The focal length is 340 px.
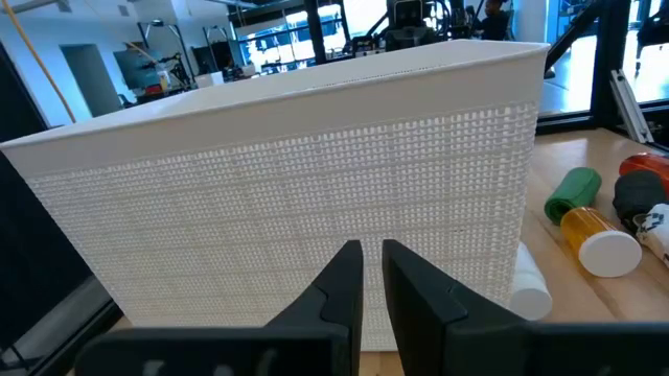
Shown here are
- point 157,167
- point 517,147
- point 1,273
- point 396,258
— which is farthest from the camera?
point 1,273

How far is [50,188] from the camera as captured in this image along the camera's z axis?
24.4cm

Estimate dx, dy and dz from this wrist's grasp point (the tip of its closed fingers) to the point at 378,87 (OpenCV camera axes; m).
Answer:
(0.012, -0.074, 0.068)

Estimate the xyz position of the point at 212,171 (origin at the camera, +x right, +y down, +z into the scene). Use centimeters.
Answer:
(-8.0, -1.2, 21.7)

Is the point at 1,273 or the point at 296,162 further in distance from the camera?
the point at 1,273

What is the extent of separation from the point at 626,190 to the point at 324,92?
389 mm

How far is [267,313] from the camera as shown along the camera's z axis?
10.84 inches

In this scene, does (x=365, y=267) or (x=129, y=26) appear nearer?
(x=365, y=267)

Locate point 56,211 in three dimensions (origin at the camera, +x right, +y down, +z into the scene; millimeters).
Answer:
(-214, 15, 255)

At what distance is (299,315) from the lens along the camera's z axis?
2.42 inches

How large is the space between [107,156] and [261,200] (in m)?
0.11

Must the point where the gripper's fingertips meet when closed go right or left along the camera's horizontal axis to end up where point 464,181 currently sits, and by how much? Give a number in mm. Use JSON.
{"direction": "right", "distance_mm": 65}

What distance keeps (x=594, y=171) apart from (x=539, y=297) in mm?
256

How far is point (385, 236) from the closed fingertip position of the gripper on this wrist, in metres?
0.12

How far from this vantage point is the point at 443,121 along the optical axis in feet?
0.60

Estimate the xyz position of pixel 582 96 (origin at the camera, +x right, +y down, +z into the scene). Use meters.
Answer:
(0.528, -0.204, 0.720)

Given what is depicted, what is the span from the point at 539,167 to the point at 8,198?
7.414ft

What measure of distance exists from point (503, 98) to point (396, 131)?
5.7cm

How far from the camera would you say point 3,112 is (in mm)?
1637

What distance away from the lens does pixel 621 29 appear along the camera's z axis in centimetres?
59.3

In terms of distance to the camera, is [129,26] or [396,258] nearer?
[396,258]

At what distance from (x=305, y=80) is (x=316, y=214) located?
0.945ft

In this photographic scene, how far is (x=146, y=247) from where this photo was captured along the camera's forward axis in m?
0.26

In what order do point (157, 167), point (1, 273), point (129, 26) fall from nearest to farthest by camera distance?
1. point (157, 167)
2. point (1, 273)
3. point (129, 26)

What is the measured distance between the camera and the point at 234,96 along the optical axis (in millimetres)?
476

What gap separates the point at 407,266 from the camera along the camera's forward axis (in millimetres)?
84

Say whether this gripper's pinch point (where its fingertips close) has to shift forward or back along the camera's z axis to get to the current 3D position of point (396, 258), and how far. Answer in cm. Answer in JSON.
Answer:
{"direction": "back", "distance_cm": 2.0}
